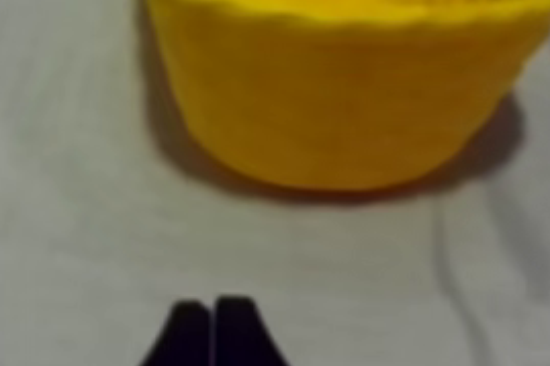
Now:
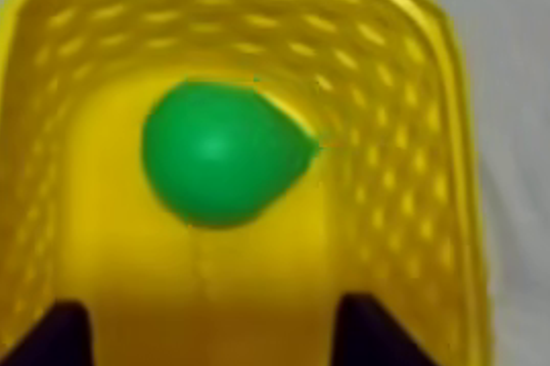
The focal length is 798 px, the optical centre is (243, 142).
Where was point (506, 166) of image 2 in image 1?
out of view
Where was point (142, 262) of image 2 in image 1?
hidden
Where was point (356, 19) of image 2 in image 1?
out of view
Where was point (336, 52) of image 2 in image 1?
out of view
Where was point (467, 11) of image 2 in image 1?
out of view
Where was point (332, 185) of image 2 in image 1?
out of view
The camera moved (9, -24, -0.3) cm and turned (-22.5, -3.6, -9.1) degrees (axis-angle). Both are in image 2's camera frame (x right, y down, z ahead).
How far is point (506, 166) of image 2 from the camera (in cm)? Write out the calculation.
Same point in image 1: out of view, so can't triangulate
Depth by eye ≈ 38.7 cm
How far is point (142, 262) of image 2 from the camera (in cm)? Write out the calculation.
Same point in image 1: hidden, so can't triangulate
Depth by eye ≈ 34.7 cm
